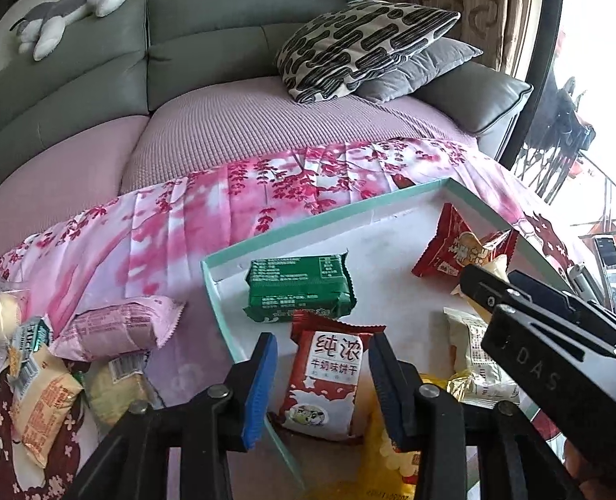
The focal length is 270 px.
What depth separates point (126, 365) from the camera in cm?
14.8

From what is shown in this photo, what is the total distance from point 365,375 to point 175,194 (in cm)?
29.5

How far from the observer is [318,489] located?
0.328 ft

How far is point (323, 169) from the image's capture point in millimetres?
341

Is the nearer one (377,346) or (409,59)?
(377,346)

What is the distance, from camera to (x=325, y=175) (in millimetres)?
334

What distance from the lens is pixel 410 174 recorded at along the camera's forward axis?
0.349m

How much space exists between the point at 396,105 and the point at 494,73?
358 millimetres

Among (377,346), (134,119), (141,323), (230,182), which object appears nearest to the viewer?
(377,346)

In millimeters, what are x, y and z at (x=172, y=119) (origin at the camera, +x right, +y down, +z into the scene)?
(-304, -296, 507)

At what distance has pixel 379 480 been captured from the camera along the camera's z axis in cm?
8.5

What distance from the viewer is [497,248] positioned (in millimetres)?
185

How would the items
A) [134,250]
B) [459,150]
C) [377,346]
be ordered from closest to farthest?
[377,346]
[134,250]
[459,150]

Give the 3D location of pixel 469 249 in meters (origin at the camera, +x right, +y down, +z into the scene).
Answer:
(0.127, -0.003, 0.188)

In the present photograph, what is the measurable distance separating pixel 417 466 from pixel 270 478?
3.59 inches

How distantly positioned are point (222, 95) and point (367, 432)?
70.8 cm

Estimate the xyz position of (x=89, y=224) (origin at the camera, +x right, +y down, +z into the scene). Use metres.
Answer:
(-0.284, -0.040, 0.270)

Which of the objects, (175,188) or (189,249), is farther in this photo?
(175,188)

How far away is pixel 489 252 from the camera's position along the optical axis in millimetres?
181

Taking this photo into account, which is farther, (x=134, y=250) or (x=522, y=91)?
(x=522, y=91)

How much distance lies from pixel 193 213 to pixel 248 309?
0.149 meters

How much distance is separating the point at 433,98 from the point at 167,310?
29.28 inches

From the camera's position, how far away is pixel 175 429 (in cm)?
6.1
